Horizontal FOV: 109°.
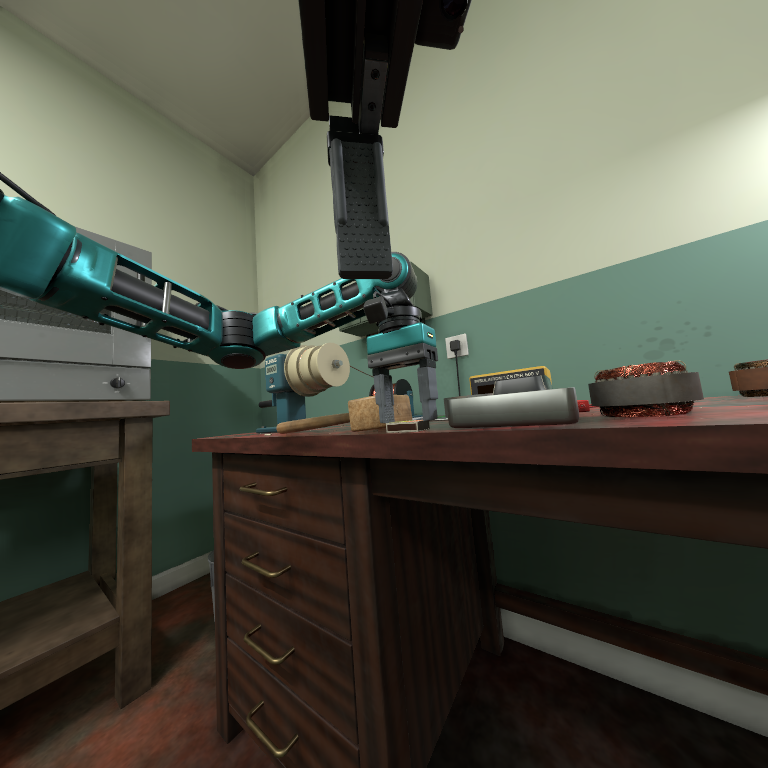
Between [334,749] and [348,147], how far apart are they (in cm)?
82.3

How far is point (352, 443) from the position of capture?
41.4 centimetres

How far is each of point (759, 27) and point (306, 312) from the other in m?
1.279

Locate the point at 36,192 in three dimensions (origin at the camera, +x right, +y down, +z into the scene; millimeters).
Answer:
(-1473, -812, 1150)

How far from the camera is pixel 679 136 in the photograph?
2.367 feet

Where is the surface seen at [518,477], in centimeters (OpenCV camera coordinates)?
(16.0, 11.1, 32.3)

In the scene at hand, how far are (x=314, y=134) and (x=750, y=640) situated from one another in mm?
2624

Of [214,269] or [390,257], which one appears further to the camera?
[214,269]

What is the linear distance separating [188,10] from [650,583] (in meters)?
2.719

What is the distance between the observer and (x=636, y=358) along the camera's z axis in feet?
2.477

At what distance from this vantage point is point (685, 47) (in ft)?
2.365

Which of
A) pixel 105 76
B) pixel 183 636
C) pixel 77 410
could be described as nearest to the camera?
pixel 77 410

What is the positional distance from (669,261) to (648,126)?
1.294ft

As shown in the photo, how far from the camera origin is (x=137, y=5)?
1165mm

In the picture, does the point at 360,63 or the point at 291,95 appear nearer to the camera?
the point at 360,63

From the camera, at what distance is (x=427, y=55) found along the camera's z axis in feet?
3.880

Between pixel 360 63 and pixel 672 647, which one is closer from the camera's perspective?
pixel 360 63

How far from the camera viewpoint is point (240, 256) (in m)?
1.856

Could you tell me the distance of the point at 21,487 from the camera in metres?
1.026

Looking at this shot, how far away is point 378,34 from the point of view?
12.4 centimetres

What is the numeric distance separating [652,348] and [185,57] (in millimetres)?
2365

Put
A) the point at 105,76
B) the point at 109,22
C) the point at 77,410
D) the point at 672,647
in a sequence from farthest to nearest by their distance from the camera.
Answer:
1. the point at 105,76
2. the point at 109,22
3. the point at 77,410
4. the point at 672,647

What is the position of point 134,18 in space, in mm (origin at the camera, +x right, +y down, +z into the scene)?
(-1104, -1618, 1201)
